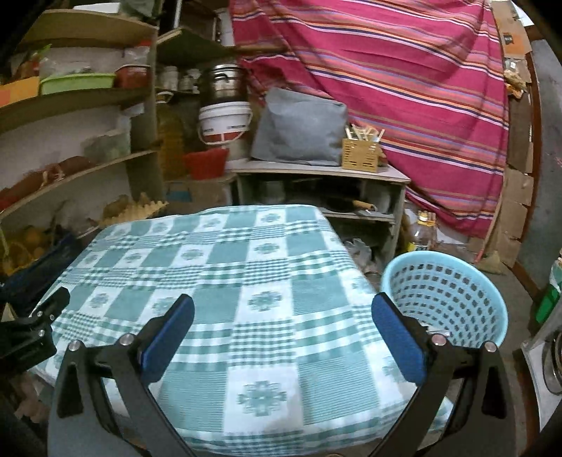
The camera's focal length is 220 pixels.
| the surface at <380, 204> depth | 90.2 centimeters |
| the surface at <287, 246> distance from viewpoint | 44.4 centimeters |
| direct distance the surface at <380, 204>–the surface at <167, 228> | 85.0 centimeters |
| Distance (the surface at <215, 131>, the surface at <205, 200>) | 41.2 centimeters |
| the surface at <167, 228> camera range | 53.9 centimeters |
